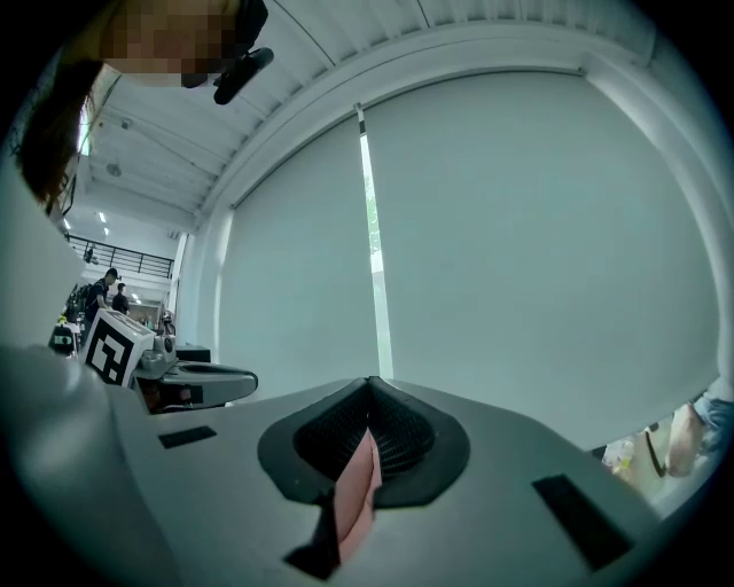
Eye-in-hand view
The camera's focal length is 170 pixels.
Okay, the spot at (231,245) versus the spot at (251,252): which one's closer to the camera? Reply in plain English. That would be the spot at (251,252).
how far away is the spot at (231,245) from the spot at (251,252)
Reply in plain English. It comes to 60.6 centimeters.
The spot at (241,300) — depth? Reply in plain English. The spot at (241,300) sits about 116.9 centimeters away.
Next: depth of the spot at (229,219) minus depth of the spot at (366,355). Reply in plain English. 100.9 centimeters.
